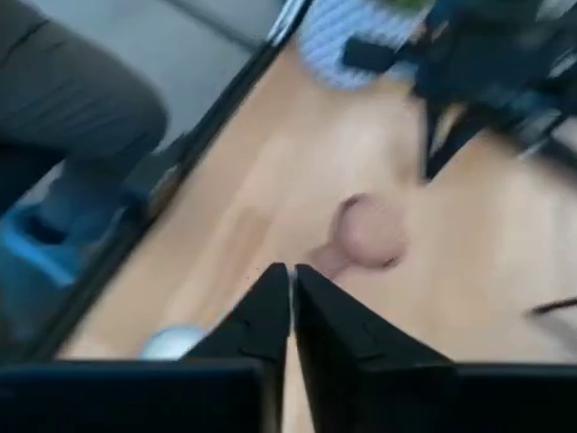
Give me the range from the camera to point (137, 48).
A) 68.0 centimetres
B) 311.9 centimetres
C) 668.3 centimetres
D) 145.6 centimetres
D) 145.6 centimetres
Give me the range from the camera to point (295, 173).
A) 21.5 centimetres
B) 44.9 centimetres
B) 44.9 centimetres
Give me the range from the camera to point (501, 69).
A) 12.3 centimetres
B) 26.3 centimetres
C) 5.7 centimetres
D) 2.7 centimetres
B) 26.3 centimetres
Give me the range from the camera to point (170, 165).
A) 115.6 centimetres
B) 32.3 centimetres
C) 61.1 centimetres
B) 32.3 centimetres
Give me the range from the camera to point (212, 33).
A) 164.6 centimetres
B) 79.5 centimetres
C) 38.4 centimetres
A) 164.6 centimetres
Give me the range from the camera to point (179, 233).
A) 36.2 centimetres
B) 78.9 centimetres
A) 36.2 centimetres
